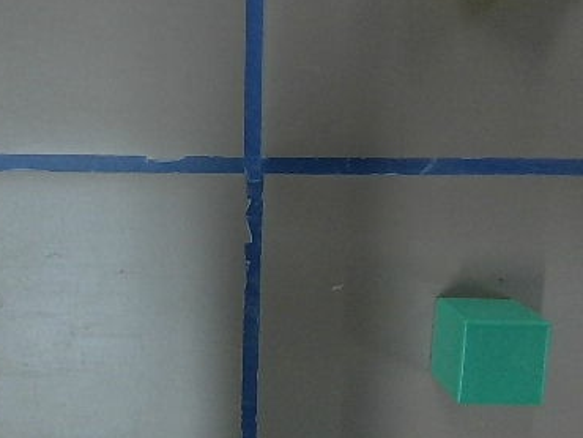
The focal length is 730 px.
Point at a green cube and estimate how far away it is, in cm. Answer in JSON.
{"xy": [490, 341], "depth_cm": 40.0}
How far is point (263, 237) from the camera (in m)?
0.44
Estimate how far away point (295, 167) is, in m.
0.43
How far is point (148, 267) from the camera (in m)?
0.44
